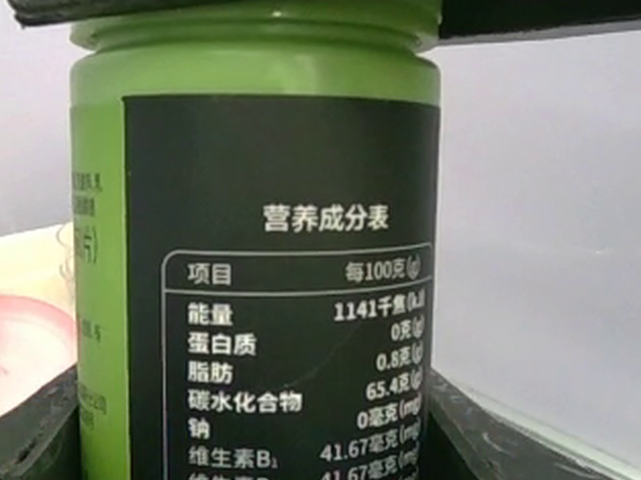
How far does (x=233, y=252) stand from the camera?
87 millimetres

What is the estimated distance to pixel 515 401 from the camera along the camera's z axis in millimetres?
762

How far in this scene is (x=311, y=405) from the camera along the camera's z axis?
9.1cm

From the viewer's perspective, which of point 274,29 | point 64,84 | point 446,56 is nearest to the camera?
point 274,29

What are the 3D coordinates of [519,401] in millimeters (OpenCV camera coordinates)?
(187, 153, 761)

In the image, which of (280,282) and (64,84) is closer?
(280,282)

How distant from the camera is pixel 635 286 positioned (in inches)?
25.92

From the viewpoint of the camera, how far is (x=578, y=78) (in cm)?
62.0

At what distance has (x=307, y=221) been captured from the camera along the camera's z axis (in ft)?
0.289

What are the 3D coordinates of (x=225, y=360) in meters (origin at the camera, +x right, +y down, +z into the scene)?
(-0.011, 0.014, 0.089)

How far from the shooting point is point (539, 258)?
696 mm

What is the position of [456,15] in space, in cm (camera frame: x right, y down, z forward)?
(2.2, -3.6, 13.1)

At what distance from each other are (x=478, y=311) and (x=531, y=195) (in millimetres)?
130

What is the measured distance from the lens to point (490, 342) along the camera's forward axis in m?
0.755

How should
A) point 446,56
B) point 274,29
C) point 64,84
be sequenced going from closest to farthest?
point 274,29 < point 446,56 < point 64,84

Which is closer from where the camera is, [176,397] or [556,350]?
[176,397]

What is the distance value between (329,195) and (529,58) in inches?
23.02

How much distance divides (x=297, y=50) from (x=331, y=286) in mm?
26

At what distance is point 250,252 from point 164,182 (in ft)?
0.040

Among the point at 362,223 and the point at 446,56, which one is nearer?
the point at 362,223

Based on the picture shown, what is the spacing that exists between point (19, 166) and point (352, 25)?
2.536 ft

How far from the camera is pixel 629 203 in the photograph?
63.6 centimetres
